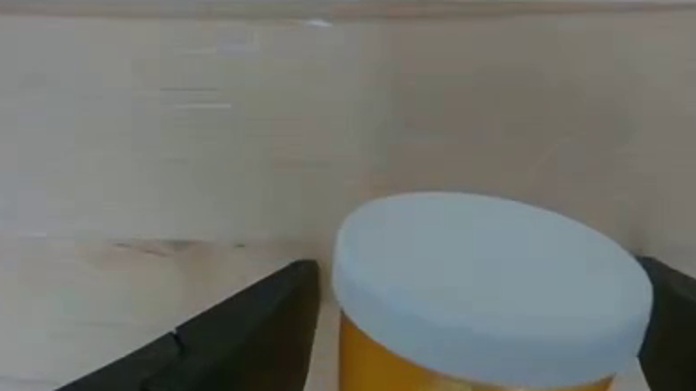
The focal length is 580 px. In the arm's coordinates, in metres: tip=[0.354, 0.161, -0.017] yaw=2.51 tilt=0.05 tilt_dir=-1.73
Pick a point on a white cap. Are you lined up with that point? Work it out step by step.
White cap: at (483, 285)
Going straight down, the gripper lands at: (473, 280)
Gap right in the image ≈ 0.000 m
Gap up in the image ≈ 0.011 m
Image right, in the arm's axes = (cos(yaw), sin(yaw)) = (cos(2.51), sin(2.51)) = (-0.807, 0.590)
Image up, in the arm's axes = (-sin(yaw), cos(yaw)) = (-0.590, -0.807)
Move = gap right * image right + gap up * image up = 0.000 * (-0.807, 0.590) + 0.011 * (-0.590, -0.807) = (-0.006, -0.009) m
Goal = tip + move = (0.354, 0.161) + (-0.006, -0.009) = (0.348, 0.152) m
Distance to move = sqrt((-0.006)^2 + (-0.009)^2) = 0.011 m
Lined up (within 0.02 m)? 0.011 < 0.02, so yes
